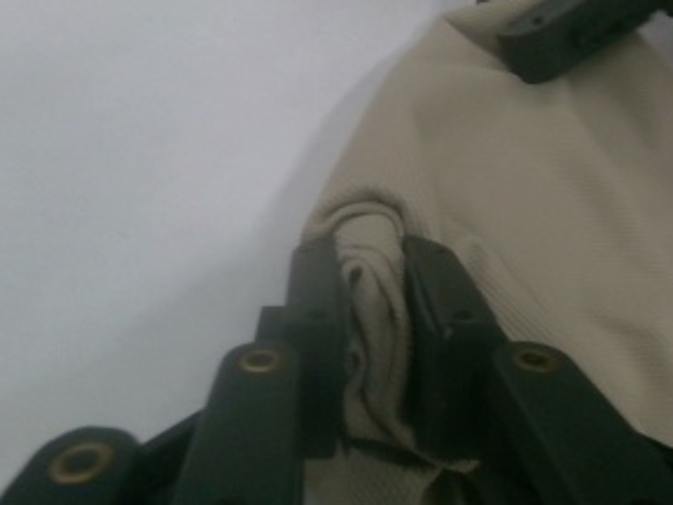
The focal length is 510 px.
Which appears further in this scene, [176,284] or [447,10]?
[447,10]

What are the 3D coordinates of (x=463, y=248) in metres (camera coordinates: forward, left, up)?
(0.113, -0.028, 0.001)

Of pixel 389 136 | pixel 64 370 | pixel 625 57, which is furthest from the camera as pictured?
pixel 625 57

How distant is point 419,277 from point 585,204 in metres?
0.08

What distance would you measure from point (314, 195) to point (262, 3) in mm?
68

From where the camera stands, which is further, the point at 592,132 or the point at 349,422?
the point at 592,132

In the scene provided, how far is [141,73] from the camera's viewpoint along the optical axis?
0.13 metres

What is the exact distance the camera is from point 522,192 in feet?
0.45

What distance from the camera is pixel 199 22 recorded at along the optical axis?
0.14 metres

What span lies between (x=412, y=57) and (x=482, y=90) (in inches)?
0.91

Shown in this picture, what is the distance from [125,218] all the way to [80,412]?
4.0 centimetres

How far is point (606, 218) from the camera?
14.0 cm

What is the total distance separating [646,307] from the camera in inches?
4.83

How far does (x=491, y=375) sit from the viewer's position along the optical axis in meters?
0.07

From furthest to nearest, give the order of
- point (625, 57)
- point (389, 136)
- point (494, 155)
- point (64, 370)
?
point (625, 57) → point (494, 155) → point (389, 136) → point (64, 370)

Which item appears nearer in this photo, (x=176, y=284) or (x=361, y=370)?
(x=361, y=370)

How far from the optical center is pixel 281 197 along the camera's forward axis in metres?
0.12

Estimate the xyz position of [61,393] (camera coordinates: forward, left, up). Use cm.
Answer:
(9.0, 5.0, -2.6)

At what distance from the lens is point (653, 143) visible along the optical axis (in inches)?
6.78

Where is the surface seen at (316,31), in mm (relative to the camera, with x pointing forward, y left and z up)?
(151, 6, 66)

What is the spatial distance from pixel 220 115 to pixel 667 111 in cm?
15.3

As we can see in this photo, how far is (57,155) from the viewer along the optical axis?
0.11 m

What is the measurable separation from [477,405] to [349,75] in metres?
0.10
